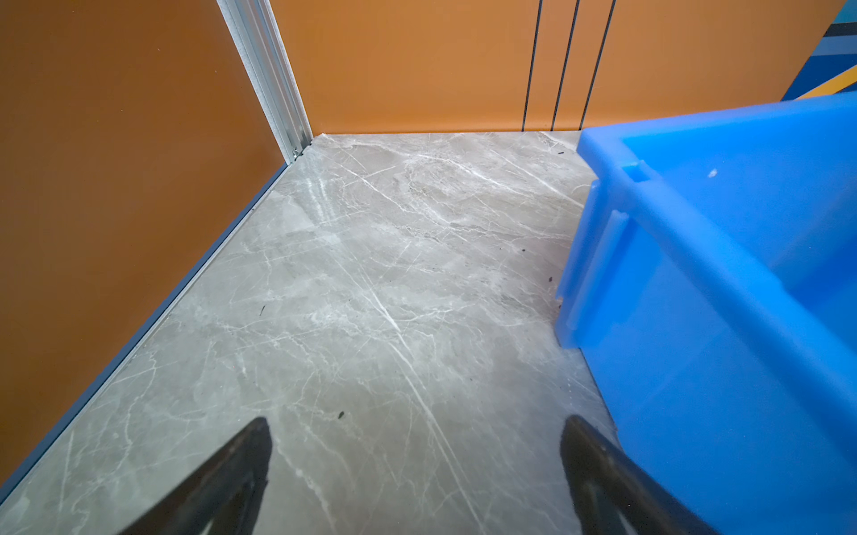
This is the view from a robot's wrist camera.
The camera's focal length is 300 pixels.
my fingertips and the blue bin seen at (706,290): how far apart, in mm? A rough figure will do. Tell me briefly.

Looks like 91 mm.

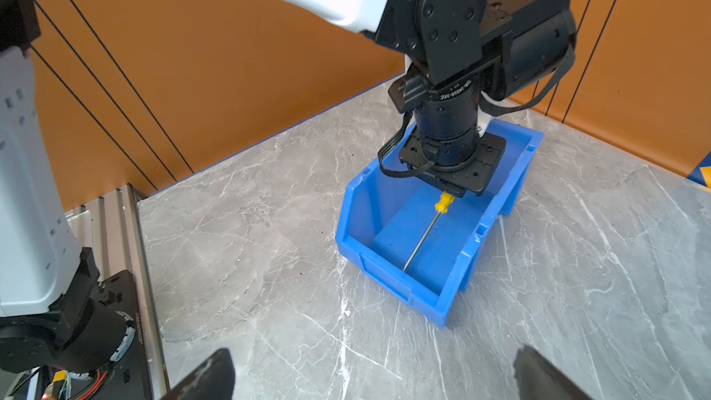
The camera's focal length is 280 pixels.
my fingertips and the blue bin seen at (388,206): how far apart, in mm? A rough figure will do. Tell me briefly.

Looks like 322 mm.

